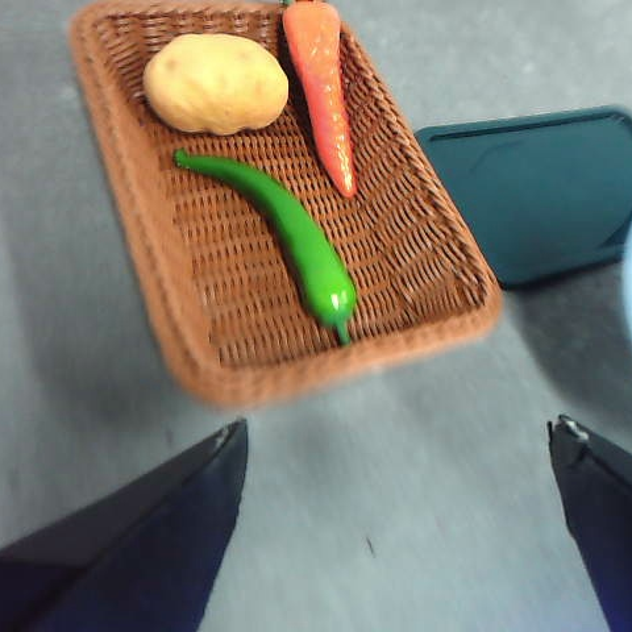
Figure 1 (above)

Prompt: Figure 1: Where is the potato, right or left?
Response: Left

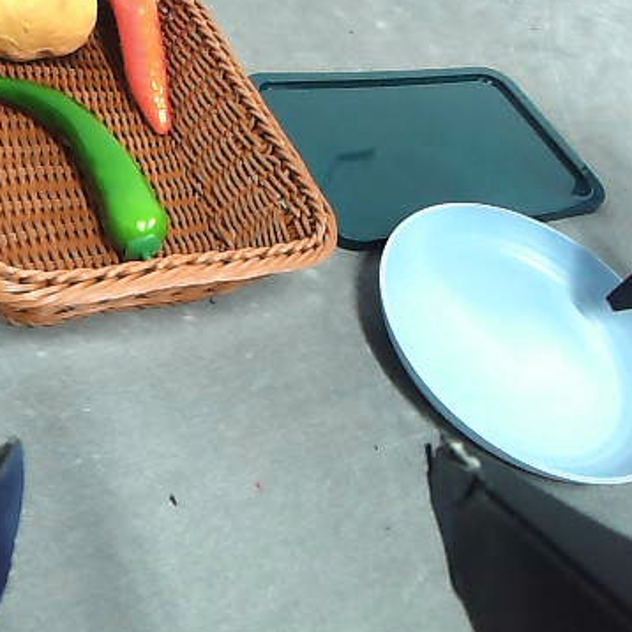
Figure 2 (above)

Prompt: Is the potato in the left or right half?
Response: Left

